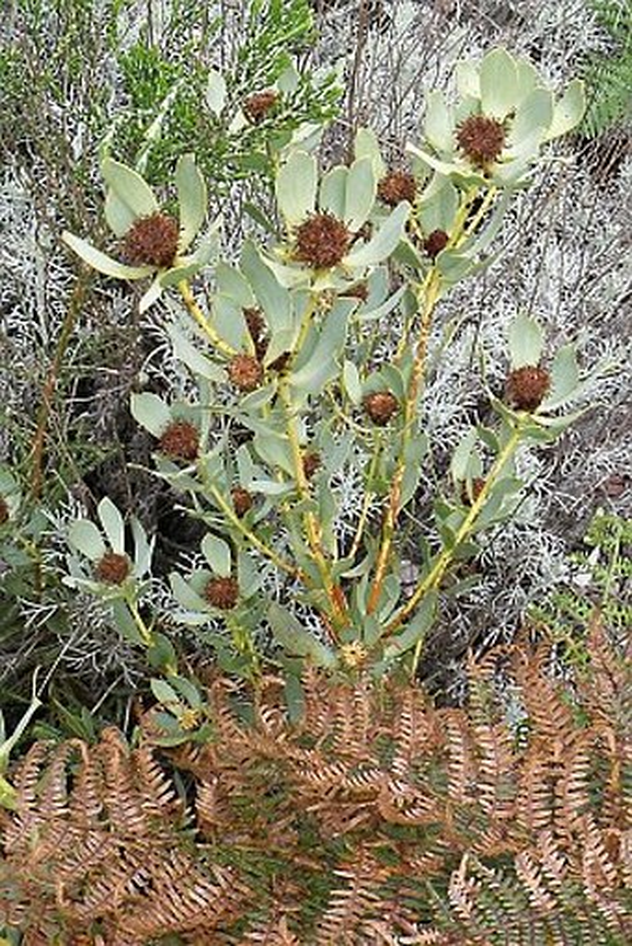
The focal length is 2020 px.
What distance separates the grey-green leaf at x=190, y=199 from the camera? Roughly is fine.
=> 1020 mm
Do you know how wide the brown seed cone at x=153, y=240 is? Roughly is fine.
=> 27 mm
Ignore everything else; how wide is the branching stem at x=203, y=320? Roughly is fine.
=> 6 mm
